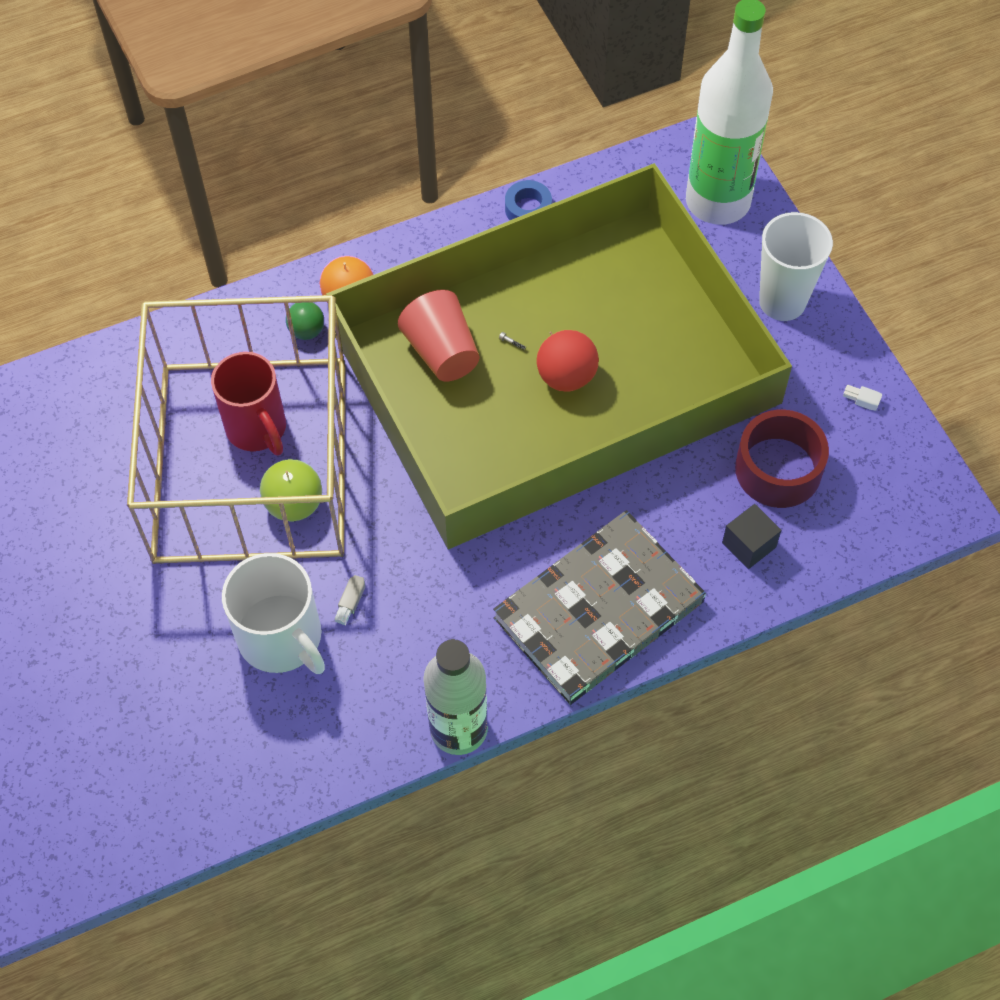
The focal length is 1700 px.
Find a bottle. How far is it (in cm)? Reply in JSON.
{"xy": [456, 698], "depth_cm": 153.2}
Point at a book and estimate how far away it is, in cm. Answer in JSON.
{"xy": [598, 606], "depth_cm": 169.9}
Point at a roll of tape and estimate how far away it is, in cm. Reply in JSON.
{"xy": [523, 193], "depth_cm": 196.1}
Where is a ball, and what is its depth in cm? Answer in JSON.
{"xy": [306, 320], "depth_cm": 184.5}
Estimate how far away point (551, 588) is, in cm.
170.9
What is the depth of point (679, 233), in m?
1.901
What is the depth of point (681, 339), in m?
1.872
